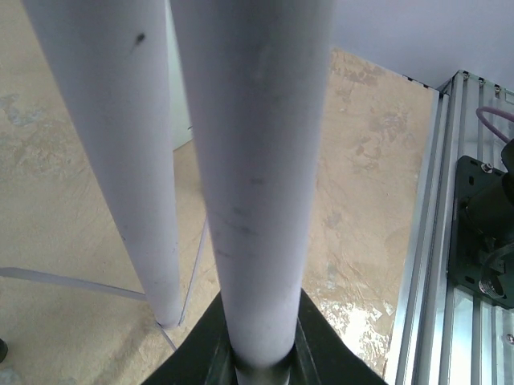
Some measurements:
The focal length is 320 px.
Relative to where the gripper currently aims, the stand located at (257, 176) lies 0.1 centimeters left and 5.6 centimeters up.
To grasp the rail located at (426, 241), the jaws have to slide right.
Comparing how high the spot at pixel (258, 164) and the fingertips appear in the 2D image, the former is higher.
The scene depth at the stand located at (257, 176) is 4.0 centimeters.
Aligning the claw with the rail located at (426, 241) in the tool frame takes 18.8 centimeters right and 13.0 centimeters down.
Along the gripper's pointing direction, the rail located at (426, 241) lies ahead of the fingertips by 22.7 centimeters.
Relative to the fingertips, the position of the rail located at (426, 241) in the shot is higher.
